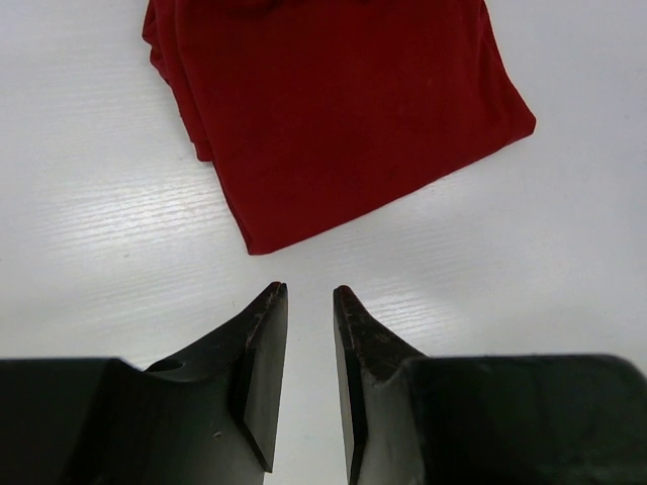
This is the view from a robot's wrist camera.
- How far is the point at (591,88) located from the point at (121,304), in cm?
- Just about 42 cm.
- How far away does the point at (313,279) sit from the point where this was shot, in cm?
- Estimated at 30 cm.
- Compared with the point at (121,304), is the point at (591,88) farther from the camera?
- Yes.
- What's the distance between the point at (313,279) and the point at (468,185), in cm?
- Roughly 15 cm.
